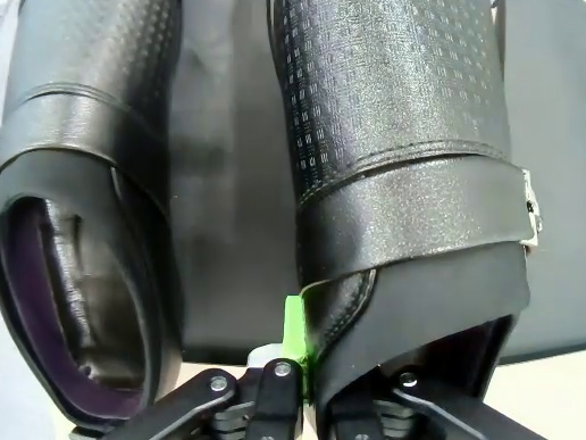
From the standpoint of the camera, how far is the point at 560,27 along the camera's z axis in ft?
0.638

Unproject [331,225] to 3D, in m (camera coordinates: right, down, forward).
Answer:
(0.009, 0.001, 0.094)

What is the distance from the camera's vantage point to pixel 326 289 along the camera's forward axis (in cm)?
9.5

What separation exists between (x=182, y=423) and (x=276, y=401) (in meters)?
0.024

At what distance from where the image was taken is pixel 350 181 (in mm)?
92

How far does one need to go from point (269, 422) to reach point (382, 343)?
3.2cm

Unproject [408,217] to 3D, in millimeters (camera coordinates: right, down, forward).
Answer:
(24, 0, 84)

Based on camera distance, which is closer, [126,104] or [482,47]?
[482,47]

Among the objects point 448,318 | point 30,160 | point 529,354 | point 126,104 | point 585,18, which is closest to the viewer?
point 448,318

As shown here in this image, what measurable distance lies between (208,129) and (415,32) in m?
0.132

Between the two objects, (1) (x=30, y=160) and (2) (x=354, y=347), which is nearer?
(2) (x=354, y=347)

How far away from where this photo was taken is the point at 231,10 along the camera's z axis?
184mm

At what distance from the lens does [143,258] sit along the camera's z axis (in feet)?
0.441

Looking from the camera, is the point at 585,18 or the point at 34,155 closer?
the point at 34,155

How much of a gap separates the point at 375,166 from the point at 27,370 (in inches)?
57.29

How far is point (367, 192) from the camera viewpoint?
8.9cm

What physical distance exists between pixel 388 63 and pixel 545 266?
0.218 metres

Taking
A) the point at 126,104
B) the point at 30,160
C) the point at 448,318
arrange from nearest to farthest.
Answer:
the point at 448,318, the point at 30,160, the point at 126,104

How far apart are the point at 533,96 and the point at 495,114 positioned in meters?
0.150

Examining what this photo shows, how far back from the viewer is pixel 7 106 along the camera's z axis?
0.127 metres

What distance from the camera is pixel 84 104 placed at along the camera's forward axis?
120 mm

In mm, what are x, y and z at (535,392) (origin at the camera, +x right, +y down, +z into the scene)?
(231, 167, 321)

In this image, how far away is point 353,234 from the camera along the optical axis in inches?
3.53
